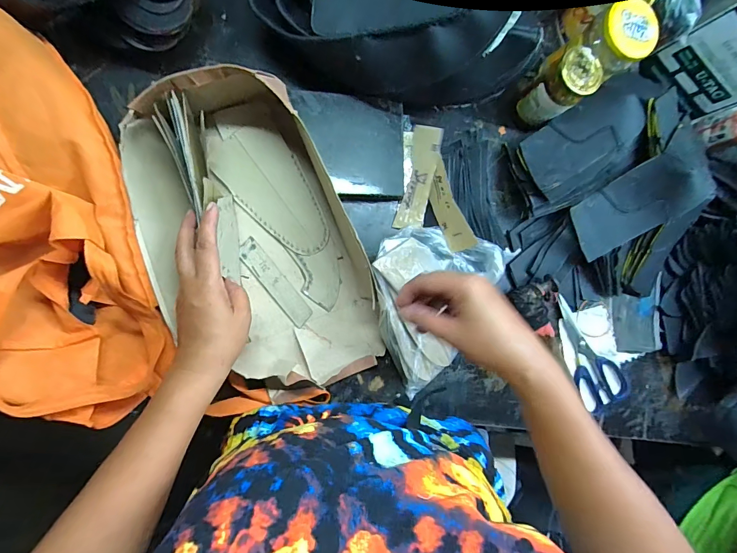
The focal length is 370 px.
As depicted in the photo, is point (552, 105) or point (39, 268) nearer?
point (39, 268)

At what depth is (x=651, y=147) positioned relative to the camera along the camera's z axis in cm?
49.6

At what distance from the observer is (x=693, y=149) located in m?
0.503

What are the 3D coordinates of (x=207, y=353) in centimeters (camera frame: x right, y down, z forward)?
(-14.9, 7.1, 33.8)

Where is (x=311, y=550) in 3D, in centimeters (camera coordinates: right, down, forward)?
(-2.8, 13.2, 17.6)

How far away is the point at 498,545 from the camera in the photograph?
0.186 meters

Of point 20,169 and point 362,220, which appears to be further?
point 362,220

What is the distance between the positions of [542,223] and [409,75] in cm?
28.2

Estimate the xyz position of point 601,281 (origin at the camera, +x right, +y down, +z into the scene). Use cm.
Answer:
(34.5, 0.8, 54.2)

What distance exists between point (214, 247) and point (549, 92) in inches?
18.00

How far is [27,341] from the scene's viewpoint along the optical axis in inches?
14.57

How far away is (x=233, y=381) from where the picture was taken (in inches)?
17.42

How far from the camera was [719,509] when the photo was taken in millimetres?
737

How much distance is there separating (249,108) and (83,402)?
358 mm

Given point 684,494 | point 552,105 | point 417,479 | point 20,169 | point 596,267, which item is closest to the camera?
point 417,479

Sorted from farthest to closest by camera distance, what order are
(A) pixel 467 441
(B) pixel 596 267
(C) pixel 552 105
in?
(B) pixel 596 267 → (C) pixel 552 105 → (A) pixel 467 441

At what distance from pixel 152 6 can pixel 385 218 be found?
34.2 centimetres

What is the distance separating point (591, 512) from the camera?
0.930 feet

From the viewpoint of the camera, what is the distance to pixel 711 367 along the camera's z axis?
22.68 inches

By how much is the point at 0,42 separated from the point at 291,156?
269 millimetres

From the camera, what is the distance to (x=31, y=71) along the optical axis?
332 mm

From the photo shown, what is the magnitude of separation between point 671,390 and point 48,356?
34.06 inches

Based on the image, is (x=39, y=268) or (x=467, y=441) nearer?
(x=39, y=268)
